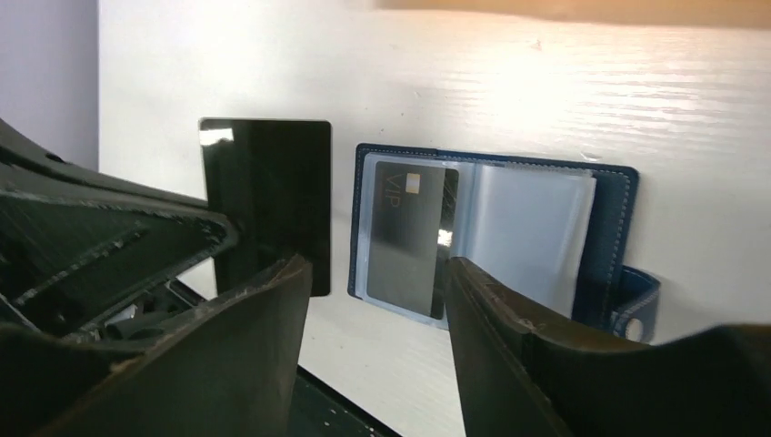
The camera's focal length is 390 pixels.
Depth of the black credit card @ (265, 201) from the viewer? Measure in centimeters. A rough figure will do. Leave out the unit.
17
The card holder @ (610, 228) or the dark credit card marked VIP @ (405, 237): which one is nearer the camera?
card holder
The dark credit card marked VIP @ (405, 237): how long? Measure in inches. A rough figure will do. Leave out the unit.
3
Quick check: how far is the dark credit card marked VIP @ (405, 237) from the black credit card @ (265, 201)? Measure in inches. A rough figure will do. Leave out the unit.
4
